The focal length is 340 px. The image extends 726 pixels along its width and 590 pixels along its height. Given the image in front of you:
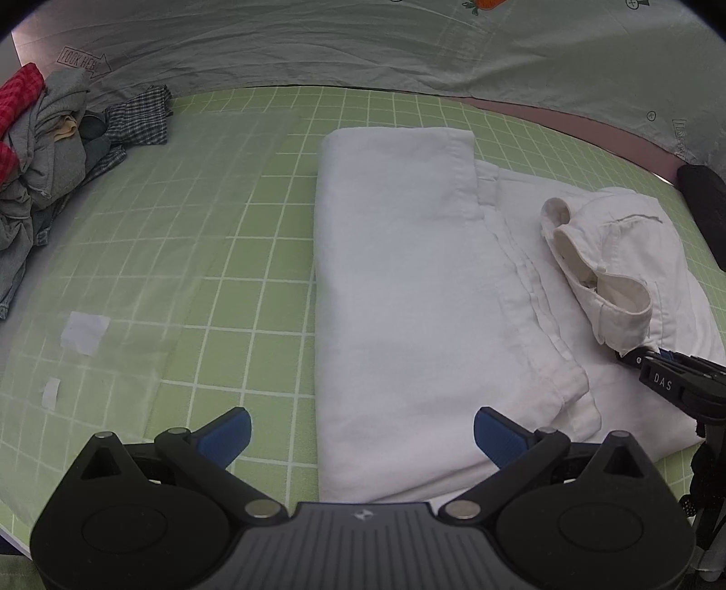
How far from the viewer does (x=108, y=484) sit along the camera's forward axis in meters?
0.06

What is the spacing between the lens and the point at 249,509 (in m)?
0.06

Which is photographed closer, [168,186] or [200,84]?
[168,186]

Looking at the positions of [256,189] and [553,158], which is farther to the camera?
[553,158]

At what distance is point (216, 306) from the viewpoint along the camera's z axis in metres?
0.26

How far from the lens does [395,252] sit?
0.25 metres

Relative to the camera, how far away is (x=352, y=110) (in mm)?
426

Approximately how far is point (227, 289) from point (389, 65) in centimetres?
47.3

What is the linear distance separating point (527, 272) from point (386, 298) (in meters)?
0.14

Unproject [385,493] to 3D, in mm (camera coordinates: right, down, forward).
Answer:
(13, 94, 182)

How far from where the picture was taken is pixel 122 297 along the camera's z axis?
25.7 centimetres

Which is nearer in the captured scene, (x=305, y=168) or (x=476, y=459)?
(x=476, y=459)

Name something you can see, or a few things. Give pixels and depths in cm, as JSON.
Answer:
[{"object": "green worktop", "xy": [254, 253], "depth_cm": 28.7}, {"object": "white shirt", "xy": [408, 295], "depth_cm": 23.4}]

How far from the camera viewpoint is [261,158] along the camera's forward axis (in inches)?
14.00

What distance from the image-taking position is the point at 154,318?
0.25 m

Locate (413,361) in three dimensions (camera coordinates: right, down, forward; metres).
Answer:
(0.032, 0.019, 0.214)

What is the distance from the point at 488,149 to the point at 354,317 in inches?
14.15
